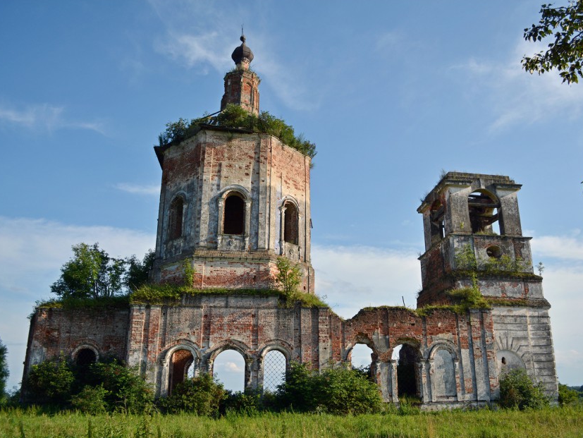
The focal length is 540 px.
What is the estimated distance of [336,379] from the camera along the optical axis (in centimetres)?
1433

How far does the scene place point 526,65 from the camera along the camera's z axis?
324 inches

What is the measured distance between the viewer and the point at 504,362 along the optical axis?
1730 cm

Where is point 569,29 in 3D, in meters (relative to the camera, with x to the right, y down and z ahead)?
(3.95, -2.68, 7.73)

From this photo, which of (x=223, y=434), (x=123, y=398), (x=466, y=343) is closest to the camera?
(x=223, y=434)

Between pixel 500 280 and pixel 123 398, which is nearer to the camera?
pixel 123 398

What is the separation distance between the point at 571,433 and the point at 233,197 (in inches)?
459

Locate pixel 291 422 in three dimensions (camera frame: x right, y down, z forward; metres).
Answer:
(0.00, 4.55, 12.17)

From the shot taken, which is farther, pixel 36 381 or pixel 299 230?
pixel 299 230

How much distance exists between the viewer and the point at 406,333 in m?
16.2

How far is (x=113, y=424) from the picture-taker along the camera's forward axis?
1050 cm

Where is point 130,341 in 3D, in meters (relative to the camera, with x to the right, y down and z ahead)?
(-4.41, 3.35, 14.87)

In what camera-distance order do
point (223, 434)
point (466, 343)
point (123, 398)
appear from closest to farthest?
point (223, 434) → point (123, 398) → point (466, 343)

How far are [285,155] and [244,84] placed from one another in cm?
374

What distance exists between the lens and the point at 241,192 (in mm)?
17249

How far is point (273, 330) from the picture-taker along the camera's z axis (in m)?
15.4

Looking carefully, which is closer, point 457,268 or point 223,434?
point 223,434

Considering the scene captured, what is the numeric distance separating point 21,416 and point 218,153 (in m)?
9.17

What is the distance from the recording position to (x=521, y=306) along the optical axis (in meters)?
18.1

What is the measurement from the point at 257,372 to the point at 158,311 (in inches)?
128

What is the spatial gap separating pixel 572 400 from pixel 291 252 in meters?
9.99

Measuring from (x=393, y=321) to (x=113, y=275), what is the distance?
32.0 feet

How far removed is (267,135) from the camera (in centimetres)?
1791
